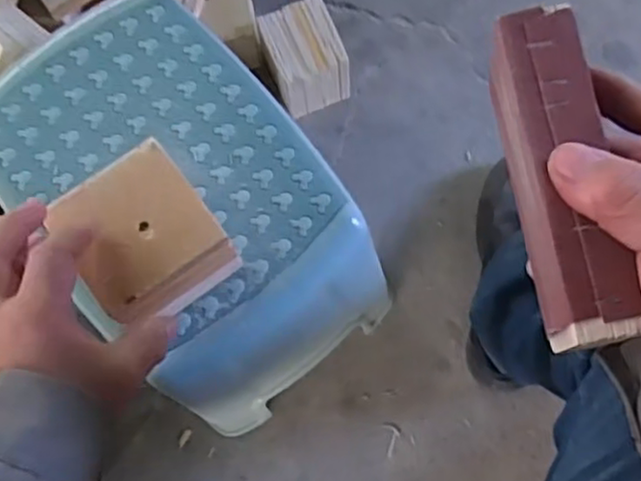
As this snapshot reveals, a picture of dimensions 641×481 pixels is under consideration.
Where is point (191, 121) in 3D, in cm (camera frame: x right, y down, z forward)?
(-10.4, -9.6, 57.2)

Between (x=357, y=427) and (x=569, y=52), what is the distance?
575mm

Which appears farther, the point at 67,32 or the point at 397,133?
the point at 397,133

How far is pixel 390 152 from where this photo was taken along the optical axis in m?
0.875

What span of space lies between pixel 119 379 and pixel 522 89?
27.1 cm

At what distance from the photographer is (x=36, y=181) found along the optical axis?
1.858 feet

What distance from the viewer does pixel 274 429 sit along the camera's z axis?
30.91 inches

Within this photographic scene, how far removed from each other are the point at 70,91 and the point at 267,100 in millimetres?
163

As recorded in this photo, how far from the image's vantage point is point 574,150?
0.276m

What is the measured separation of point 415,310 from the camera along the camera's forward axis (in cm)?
81.3

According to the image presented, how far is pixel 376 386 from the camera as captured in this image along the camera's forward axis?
0.797 metres

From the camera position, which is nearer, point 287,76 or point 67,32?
point 67,32

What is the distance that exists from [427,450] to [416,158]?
0.357 m

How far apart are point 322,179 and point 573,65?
27.4cm

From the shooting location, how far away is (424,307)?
81.4 centimetres

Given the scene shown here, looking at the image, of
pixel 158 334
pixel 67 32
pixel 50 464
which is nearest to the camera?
pixel 50 464

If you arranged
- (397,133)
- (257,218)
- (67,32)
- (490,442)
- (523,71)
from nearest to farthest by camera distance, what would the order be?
(523,71)
(257,218)
(67,32)
(490,442)
(397,133)

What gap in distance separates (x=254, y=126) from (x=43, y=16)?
34.4cm

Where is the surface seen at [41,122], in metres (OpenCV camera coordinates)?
(-0.228, -0.096, 0.582)

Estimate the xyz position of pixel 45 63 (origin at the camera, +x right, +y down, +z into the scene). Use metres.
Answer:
(-0.229, -0.147, 0.597)

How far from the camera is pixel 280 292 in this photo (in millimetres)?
529

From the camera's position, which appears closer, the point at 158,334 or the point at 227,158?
the point at 158,334

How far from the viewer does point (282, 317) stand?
0.550 m
